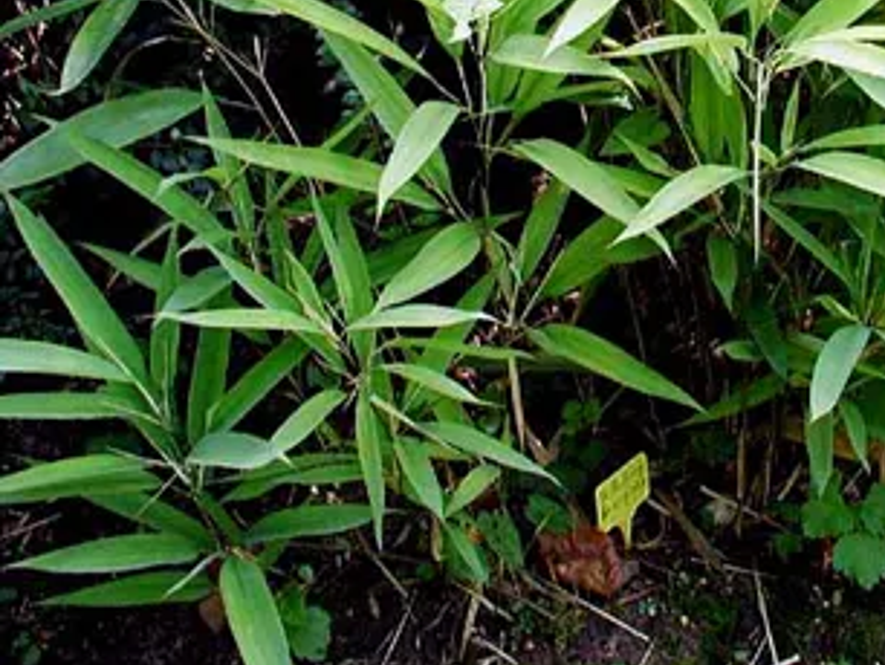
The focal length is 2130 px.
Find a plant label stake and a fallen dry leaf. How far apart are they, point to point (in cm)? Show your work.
Plant label stake: at (623, 495), depth ≈ 175.8 cm
Fallen dry leaf: at (582, 559), depth ≈ 180.8 cm
Gap in the image plane ≈ 7.4 cm
Depth gap = 180.8 − 175.8 = 5.0 cm
Total distance = √(gap in the image plane² + depth gap²) = √(7.4² + 5.0²) = 8.9 cm
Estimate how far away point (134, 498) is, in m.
1.627
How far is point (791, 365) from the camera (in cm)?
171.4
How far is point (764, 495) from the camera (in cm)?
183.6
